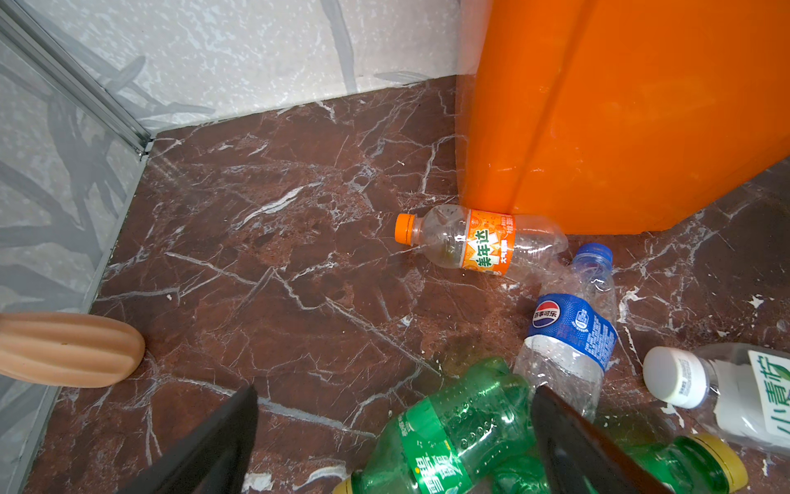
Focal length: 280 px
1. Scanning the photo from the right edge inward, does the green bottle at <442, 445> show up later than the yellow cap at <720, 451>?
Yes
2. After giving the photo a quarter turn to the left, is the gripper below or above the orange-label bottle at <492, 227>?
Below
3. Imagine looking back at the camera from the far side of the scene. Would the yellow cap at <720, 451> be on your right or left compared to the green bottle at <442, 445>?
Left
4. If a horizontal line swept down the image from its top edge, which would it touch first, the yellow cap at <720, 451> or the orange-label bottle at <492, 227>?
The orange-label bottle
